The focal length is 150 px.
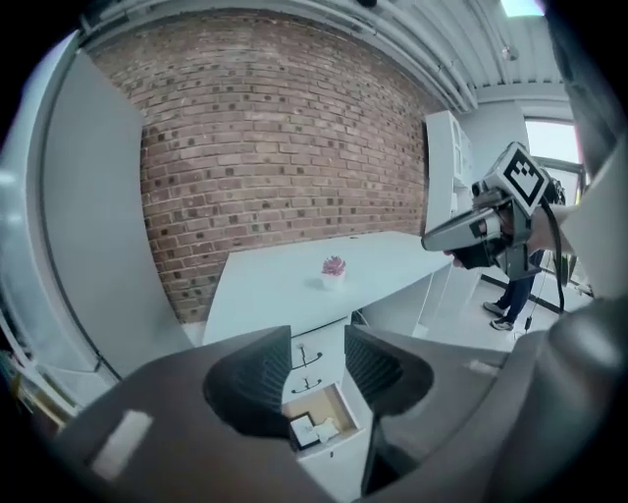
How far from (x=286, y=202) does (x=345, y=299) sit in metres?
0.611

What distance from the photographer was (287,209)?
774 mm

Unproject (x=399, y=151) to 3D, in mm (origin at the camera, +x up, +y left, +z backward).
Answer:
(836, -704, -995)

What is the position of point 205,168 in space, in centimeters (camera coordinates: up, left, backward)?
(39.3, 51.4, -54.7)

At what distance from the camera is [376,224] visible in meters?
1.081

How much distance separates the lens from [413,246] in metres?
0.734

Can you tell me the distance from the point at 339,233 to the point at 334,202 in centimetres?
19.9

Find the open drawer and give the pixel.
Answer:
(318, 402)

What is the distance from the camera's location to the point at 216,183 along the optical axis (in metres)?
0.589

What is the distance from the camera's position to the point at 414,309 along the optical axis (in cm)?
69.9

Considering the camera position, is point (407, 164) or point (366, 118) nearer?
point (366, 118)

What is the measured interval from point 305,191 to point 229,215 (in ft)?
1.389

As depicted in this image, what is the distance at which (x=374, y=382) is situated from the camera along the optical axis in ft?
0.204

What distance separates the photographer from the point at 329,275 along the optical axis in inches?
13.76

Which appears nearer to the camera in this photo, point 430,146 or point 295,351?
point 295,351

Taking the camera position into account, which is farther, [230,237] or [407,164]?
[407,164]

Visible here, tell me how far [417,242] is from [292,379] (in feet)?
3.092

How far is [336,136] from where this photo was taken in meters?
0.759
